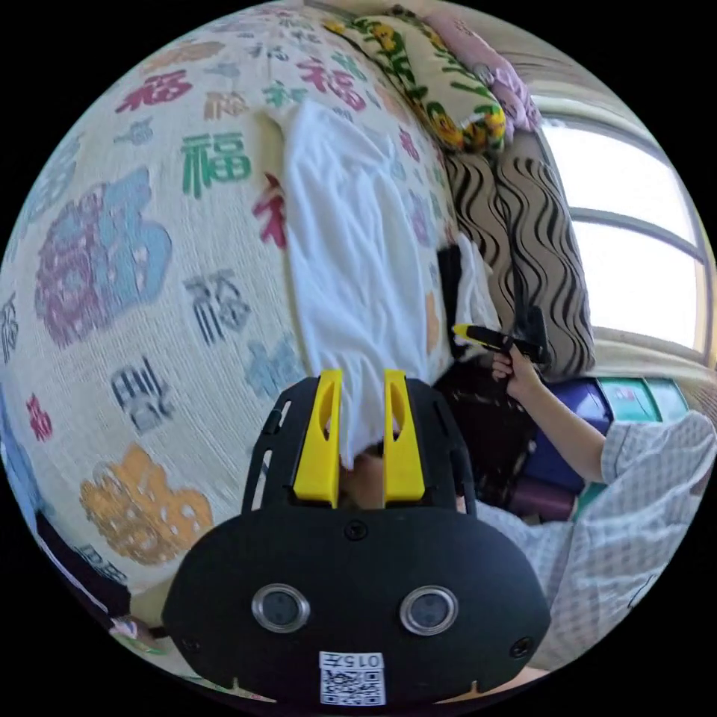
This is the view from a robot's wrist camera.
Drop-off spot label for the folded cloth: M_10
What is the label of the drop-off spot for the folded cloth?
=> The drop-off spot for the folded cloth is labelled M_10.
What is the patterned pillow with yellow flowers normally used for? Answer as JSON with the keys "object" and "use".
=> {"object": "pillow", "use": "resting the head on while lying down"}
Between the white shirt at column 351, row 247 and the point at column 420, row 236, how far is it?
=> Looks like 27.4 cm.
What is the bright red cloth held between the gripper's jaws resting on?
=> The cloth between the jaws is white, not red, and it is resting on a bedspread printed with colourful characters.
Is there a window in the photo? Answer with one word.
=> Yes
